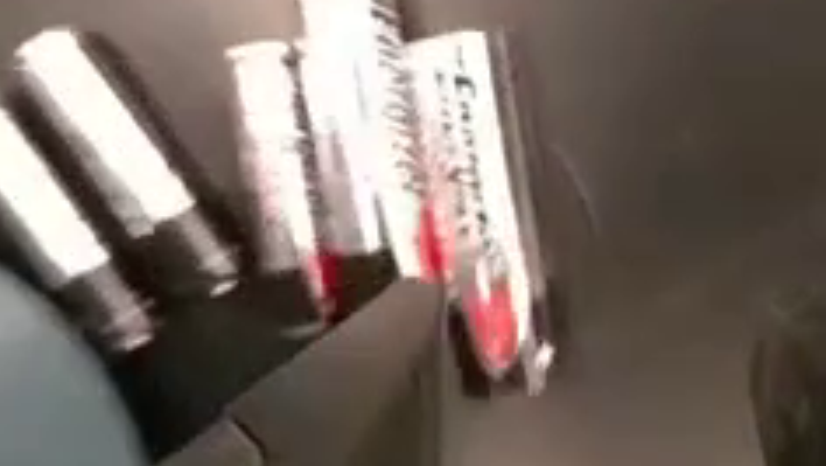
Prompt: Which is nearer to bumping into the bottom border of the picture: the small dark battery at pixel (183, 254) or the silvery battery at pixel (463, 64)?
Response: The small dark battery.

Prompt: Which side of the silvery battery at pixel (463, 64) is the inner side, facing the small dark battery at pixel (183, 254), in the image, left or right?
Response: Left.

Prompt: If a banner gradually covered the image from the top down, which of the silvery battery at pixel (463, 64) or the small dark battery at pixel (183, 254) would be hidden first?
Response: The silvery battery.

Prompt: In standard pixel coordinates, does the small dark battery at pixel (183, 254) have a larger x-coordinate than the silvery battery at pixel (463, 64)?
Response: No.

